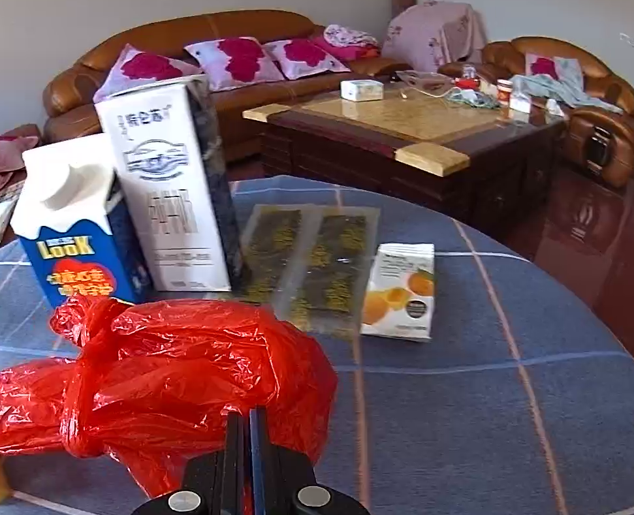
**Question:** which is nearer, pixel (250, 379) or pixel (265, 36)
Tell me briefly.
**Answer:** Of pixel (250, 379) and pixel (265, 36), the camera is closer to pixel (250, 379).

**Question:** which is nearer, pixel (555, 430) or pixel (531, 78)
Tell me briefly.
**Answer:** Of pixel (555, 430) and pixel (531, 78), the camera is closer to pixel (555, 430).

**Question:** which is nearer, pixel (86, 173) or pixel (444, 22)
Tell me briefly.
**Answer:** Of pixel (86, 173) and pixel (444, 22), the camera is closer to pixel (86, 173).

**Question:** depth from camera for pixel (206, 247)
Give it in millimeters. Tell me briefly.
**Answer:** From the lens, pixel (206, 247) is about 228 millimetres away.

